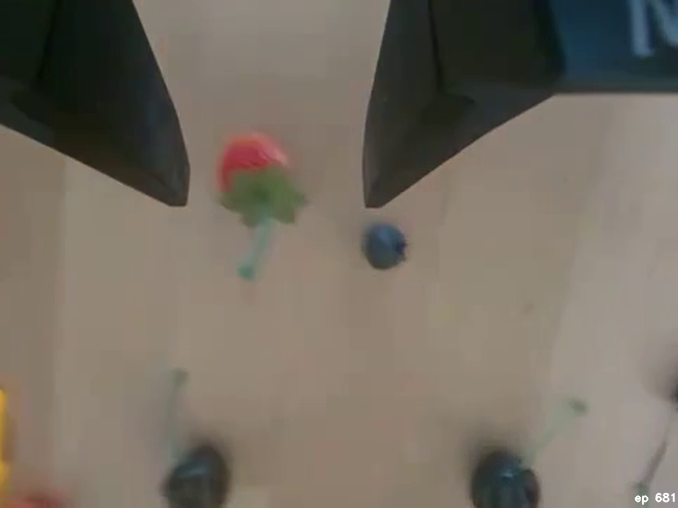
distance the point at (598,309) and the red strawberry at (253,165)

approx 13 centimeters

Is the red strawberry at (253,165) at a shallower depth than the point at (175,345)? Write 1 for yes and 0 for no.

1

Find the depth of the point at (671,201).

Estimated at 16 centimeters.

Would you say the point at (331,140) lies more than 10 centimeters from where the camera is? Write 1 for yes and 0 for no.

1

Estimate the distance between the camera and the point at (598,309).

Close to 17 centimeters.

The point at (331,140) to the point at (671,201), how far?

Estimated: 12 centimeters.

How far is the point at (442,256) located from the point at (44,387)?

Roughly 17 centimeters in a straight line.

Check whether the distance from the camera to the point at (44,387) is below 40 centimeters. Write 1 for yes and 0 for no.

1

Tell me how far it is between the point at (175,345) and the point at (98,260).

4 centimeters or so.

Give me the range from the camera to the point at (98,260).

Roughly 17 centimeters.

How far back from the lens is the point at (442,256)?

16 centimeters from the camera.

